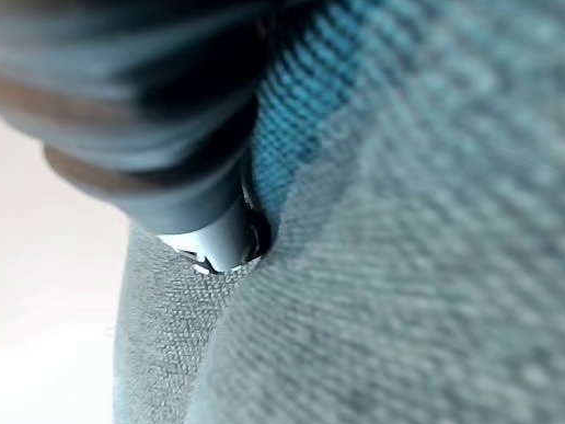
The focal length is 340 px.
Operator: how far away is the surface at (277, 337) from the surface at (326, 175)
Robot: 3.8 cm
Operator: distance camera the surface at (262, 384)
Robot: 8.0 cm
Operator: How far does the surface at (326, 175) lie from the point of view of this shot?
Robot: 7.5 cm
Operator: depth check: the surface at (152, 181) vs the surface at (230, 325), which is farther
Robot: the surface at (230, 325)
Operator: what's the real distance the surface at (298, 344) to the surface at (262, 384)
Robot: 1.4 cm
Operator: Find the distance between the surface at (277, 337) and the camera.
Robot: 8.0 cm
Operator: is the surface at (112, 180) closer than 3.5 cm to the camera
(Y/N)
Robot: N
Operator: Is the surface at (298, 344) in excess of 3.5 cm from the lens? (Y/N)
Robot: Y
